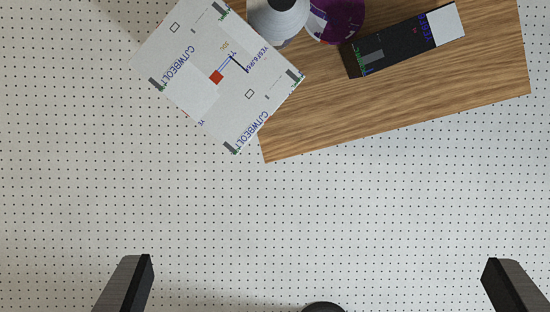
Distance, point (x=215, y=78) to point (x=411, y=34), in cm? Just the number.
29.6
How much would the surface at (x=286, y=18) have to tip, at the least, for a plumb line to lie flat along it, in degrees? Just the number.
29
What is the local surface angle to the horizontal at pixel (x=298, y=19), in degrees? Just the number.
61
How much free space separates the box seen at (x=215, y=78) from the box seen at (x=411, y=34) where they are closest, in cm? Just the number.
9.3
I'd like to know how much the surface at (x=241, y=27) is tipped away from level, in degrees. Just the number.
0
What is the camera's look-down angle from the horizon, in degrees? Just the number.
81
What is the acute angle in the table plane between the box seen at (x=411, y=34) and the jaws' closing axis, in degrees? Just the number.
22
